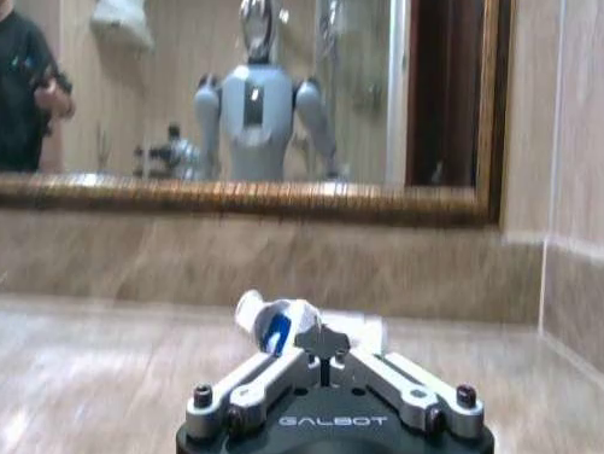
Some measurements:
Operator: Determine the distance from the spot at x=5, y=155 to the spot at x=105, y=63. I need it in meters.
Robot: 0.962 m.
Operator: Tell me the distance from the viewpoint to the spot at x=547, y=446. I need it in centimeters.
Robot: 39.4 cm.
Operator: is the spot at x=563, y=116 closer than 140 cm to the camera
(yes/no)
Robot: Yes.
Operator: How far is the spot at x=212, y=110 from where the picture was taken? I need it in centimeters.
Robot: 150.7 cm.
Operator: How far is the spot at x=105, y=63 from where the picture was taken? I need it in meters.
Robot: 2.360 m.
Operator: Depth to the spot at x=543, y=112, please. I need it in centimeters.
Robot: 64.9 cm.
